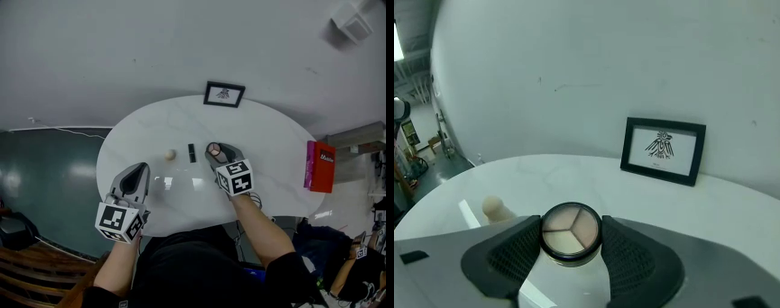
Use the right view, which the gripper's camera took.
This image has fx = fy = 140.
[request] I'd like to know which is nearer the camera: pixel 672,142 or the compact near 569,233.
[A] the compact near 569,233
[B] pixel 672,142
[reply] A
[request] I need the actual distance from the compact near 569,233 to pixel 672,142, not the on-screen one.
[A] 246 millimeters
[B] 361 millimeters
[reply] A
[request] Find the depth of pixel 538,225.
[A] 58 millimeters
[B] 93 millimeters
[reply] B
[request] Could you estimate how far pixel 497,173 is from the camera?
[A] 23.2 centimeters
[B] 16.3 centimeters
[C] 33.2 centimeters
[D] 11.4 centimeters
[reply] C
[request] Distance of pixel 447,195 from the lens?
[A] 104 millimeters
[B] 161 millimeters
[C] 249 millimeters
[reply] C
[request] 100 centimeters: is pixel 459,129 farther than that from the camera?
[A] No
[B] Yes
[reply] B
